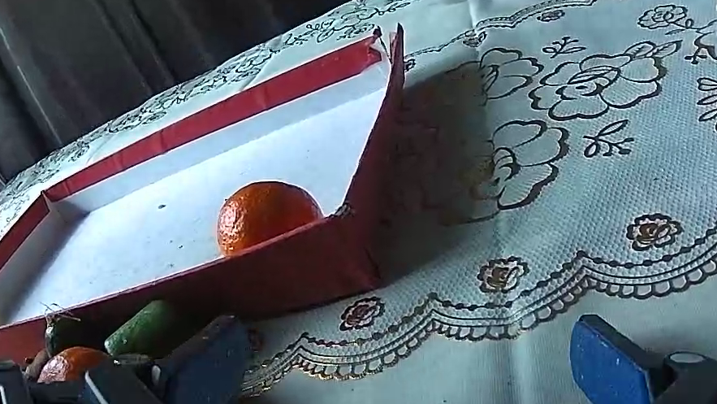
1. If the shallow red box at pixel column 97, row 249 were shoved to the right across the picture, would it head toward the middle or the edge?
the middle
2. Would turning the camera left swing it toward or away from the shallow red box at pixel column 97, row 249?
toward
